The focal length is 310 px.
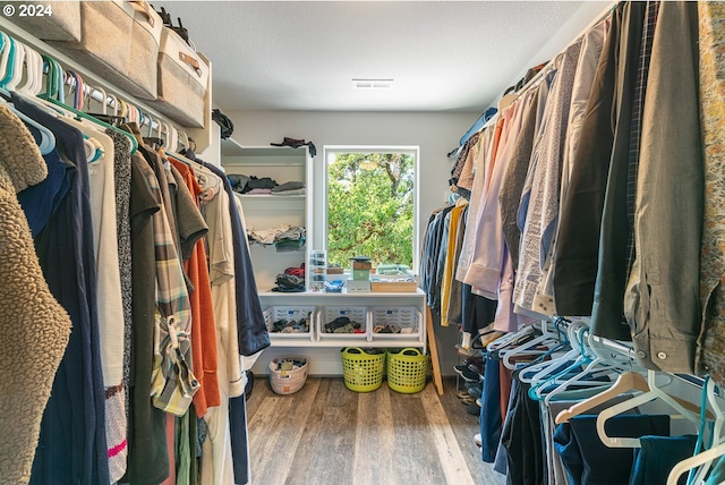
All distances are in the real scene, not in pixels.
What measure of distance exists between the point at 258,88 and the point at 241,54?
1.41 ft

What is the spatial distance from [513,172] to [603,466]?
2.52 ft

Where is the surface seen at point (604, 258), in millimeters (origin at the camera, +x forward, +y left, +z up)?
(537, -420, -29)

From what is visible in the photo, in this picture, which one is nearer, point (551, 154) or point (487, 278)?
point (551, 154)

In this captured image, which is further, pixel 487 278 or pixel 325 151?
pixel 325 151

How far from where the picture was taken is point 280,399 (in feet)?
7.64

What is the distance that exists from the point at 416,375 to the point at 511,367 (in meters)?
1.33

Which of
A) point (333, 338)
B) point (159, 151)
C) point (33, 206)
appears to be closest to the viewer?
point (33, 206)

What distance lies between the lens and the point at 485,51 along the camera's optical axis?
1793 millimetres

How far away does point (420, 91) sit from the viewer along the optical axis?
2289mm

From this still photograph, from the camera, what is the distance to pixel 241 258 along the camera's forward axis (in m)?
1.07

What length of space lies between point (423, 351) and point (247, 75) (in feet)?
7.83

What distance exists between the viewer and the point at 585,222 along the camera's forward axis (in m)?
0.59

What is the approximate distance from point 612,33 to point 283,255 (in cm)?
251

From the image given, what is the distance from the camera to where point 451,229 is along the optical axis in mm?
1704

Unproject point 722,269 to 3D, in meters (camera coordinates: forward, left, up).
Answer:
(0.45, -0.53, -0.04)

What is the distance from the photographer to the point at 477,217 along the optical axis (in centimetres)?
106

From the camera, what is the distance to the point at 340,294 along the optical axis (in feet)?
7.97

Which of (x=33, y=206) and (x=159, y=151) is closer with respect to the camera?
(x=33, y=206)

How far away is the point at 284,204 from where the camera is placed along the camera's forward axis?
2742 mm

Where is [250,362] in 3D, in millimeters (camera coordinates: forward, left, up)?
(1461, 527, -565)

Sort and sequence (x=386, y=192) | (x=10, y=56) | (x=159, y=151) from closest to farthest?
1. (x=10, y=56)
2. (x=159, y=151)
3. (x=386, y=192)

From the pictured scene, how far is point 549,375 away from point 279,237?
2007 millimetres
